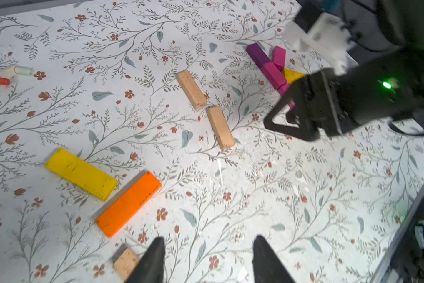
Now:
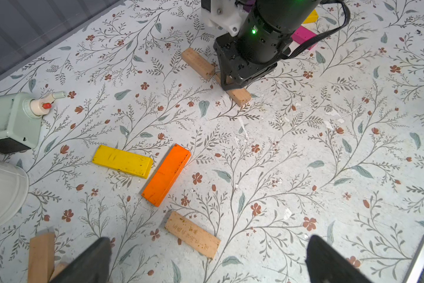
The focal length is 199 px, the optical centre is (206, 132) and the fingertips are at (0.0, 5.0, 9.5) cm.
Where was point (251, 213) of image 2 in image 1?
[208, 266]
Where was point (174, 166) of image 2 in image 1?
[141, 197]
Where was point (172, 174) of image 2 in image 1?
[137, 204]
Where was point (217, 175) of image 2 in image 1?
[183, 216]
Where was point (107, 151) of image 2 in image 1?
[67, 158]
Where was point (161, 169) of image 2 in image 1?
[126, 196]
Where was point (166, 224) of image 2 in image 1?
[115, 262]
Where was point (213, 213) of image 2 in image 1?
[170, 258]
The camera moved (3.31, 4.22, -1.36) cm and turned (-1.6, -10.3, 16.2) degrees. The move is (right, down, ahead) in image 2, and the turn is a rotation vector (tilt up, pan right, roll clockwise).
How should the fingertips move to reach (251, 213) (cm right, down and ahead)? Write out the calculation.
Same point in image 1: (208, 266)
Lens distortion: small, but non-square pixels can throw off triangulation
Depth ≈ 28.0 cm
Right of the camera ≈ 6.3 cm
Down from the camera ≈ 10.7 cm
From the fingertips = (right, down, depth) − fingertips = (6.3, 10.7, 28.0) − (0.0, 5.0, 9.5) = (6.3, 5.7, 18.5) cm
Between the fingers? no
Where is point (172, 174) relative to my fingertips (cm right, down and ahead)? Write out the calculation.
Same point in image 1: (137, 204)
Lens distortion: small
Without the rotation = (137, 204) rotated by (1.6, 10.3, -16.2) degrees = (196, 206)
Shift in y = 206 − 174 = 32 px
Pixels from centre = 206 − 132 = 74 px
Depth = (focal length × move down − pixels from centre × move ahead) / shift = (199 × 4.22 − 74 × (-1.36)) / 32 = (839.78 − (-100.64)) / 32 = 940.42 / 32 = 29.4 cm
Right of the camera ≈ -5.0 cm
Down from the camera ≈ 5.7 cm
From the fingertips = (right, down, depth) − fingertips = (-5.0, 5.7, 29.4) − (0.0, 5.0, 9.5) = (-5.0, 0.7, 19.9) cm
Between the fingers? no
